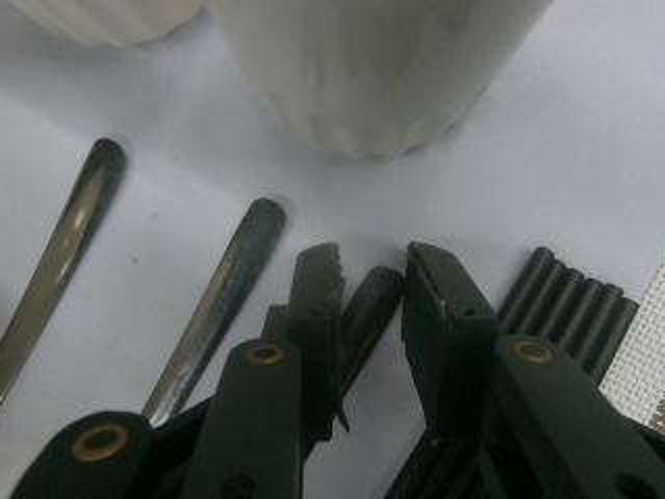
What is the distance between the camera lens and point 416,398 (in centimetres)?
10.8

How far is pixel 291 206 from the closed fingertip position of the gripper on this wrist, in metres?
0.03

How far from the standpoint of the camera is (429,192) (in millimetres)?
111

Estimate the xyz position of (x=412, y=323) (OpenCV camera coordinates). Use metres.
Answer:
(0.015, 0.014, 0.085)

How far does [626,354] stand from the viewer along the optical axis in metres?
0.11

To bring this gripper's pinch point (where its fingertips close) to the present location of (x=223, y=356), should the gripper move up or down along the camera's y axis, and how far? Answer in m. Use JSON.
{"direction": "down", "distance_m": 0.019}

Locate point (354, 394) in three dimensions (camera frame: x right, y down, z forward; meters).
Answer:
(0.005, 0.035, 0.109)

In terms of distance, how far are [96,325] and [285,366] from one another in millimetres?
71

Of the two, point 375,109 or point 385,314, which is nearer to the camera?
point 375,109

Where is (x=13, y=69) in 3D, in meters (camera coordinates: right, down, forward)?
(-0.084, -0.048, 0.119)

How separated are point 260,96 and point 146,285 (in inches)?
2.19

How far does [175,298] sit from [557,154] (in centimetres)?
10.1

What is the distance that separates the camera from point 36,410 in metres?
0.11

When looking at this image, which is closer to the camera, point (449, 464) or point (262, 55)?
point (262, 55)

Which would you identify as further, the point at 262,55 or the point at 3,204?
the point at 3,204

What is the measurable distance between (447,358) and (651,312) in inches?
2.73

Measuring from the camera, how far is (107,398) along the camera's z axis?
4.35 inches

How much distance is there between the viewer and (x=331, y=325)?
2.83 inches

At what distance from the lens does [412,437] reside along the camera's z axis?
107 millimetres

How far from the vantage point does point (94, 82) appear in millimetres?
117

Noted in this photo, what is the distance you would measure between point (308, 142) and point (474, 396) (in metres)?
0.07

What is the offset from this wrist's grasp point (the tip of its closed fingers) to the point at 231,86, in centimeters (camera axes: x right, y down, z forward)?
(-3.5, -4.9, 0.3)

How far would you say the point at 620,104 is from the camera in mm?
111

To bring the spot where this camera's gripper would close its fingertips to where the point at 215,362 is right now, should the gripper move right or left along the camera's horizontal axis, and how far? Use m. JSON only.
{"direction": "left", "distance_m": 0.038}
